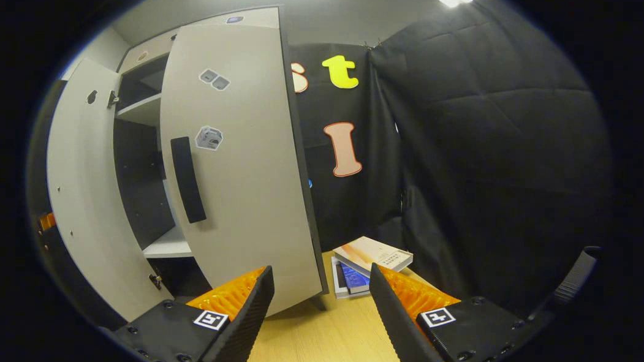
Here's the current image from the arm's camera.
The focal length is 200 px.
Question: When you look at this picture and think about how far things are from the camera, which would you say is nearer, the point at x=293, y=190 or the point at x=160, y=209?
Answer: The point at x=293, y=190

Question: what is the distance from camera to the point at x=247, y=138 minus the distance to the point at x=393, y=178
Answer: -67.6 centimetres

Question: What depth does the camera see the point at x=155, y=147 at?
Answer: 52.6 centimetres

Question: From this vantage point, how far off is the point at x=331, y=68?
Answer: 90.0 centimetres

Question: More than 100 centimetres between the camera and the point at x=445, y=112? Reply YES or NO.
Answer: NO

